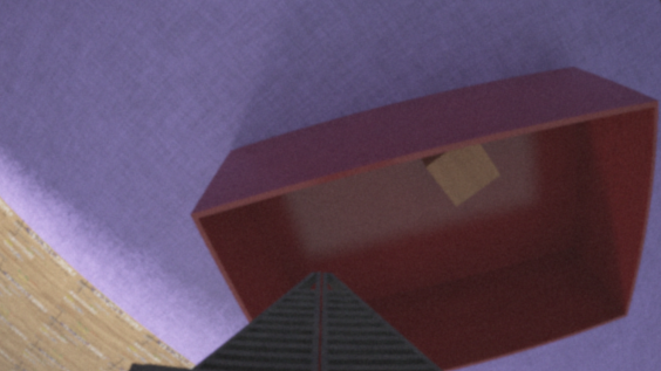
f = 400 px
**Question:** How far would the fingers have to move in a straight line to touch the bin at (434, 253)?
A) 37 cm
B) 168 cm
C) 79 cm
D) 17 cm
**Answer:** D)

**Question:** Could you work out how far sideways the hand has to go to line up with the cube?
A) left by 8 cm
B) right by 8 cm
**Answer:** B)

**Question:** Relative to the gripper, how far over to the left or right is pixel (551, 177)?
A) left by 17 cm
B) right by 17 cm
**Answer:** B)

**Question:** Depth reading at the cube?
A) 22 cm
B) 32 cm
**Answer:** A)

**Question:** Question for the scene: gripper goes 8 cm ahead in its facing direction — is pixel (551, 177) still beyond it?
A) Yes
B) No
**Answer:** A)

